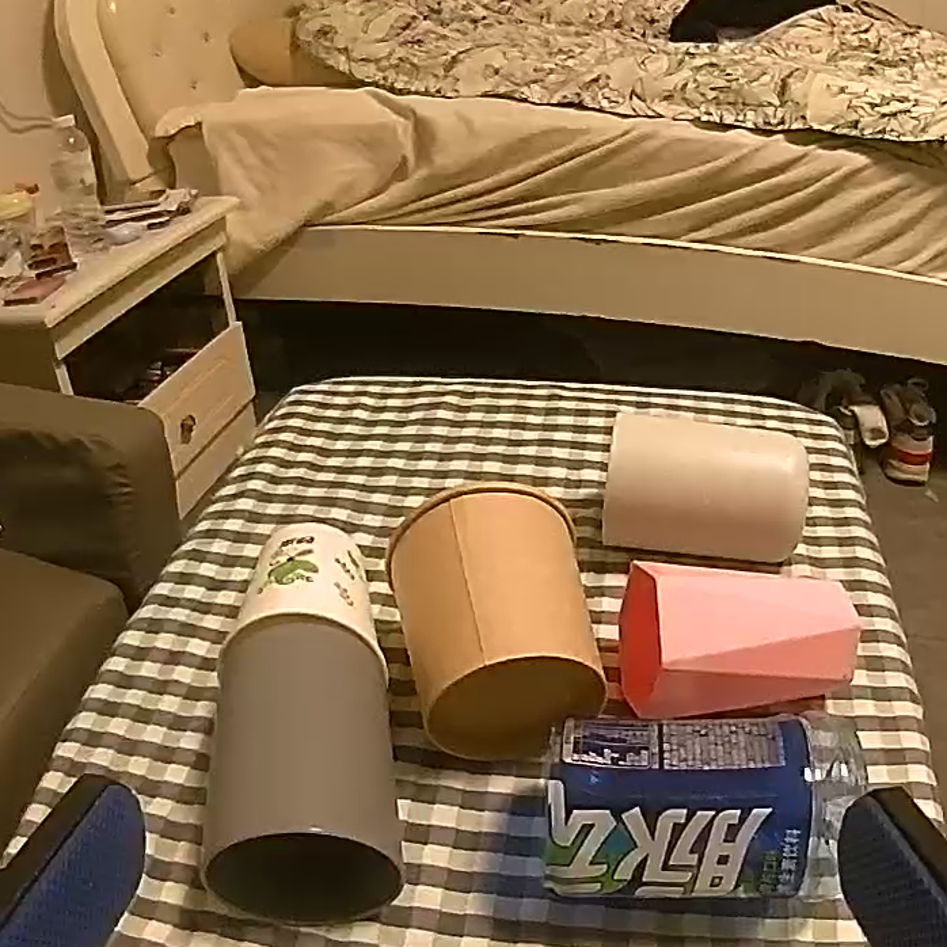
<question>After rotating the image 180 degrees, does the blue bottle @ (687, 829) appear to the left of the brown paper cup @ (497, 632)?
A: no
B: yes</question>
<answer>B</answer>
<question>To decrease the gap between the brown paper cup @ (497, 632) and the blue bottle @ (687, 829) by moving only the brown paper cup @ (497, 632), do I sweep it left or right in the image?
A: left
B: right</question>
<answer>B</answer>
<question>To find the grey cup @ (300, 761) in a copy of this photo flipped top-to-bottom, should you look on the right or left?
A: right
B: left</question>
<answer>B</answer>
